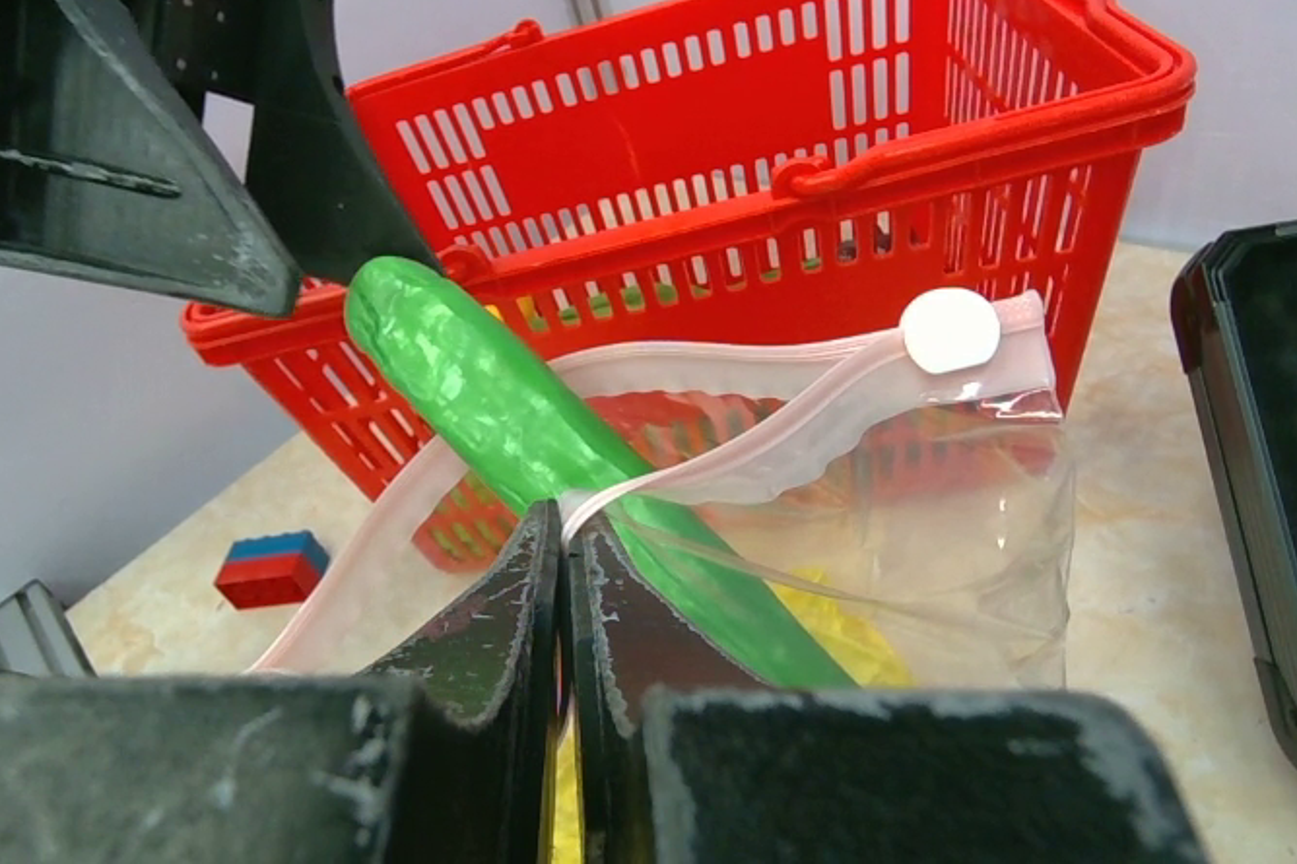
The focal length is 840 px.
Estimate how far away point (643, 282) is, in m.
0.372
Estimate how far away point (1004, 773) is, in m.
0.031
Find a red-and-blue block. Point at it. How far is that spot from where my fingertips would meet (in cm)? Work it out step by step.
Where the fingertips would meet: pixel (568, 520), depth ≈ 14.9 cm
Red-and-blue block: pixel (272, 567), depth ≈ 57.3 cm
Forward = object depth - fingertip depth = 57.3 - 14.9 = 42.4 cm
Right of the fingertips ≈ -21.3 cm
Down from the fingertips ≈ 9.2 cm
Straight-line distance = √(forward² + right² + down²) = √(42.4² + (-21.3)² + 9.2²) = 48.3 cm
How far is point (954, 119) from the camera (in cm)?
56.8
